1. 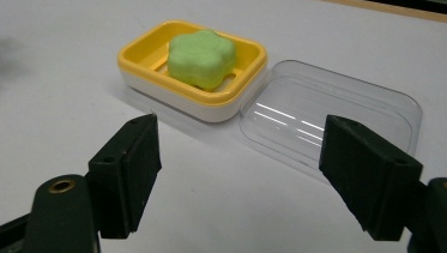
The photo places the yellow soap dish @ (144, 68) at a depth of 22.9 cm.
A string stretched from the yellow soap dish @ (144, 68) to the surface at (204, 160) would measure 9.8 cm.
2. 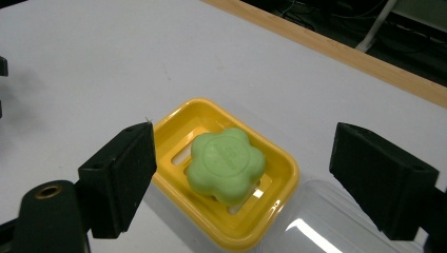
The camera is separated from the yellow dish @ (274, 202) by 17.4 cm.
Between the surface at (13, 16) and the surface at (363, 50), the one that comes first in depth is the surface at (13, 16).
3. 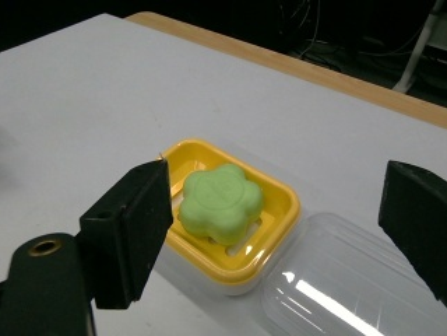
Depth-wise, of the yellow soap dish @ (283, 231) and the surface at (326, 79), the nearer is the yellow soap dish @ (283, 231).
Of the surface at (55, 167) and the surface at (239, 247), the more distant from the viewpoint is the surface at (55, 167).
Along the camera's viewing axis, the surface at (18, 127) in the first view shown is 23.4 cm out.
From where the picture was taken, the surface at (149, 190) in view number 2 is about 21.1 cm away.
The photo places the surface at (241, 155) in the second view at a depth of 18.4 cm.
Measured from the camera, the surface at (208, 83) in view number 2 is 29.4 cm away.
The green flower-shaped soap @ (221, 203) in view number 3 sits 22.2 cm from the camera.
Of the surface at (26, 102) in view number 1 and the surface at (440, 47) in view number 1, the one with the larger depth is the surface at (440, 47) in view number 1.
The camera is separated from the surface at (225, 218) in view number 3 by 21.6 cm.
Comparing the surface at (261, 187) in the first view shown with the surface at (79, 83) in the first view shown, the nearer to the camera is the surface at (261, 187) in the first view shown.
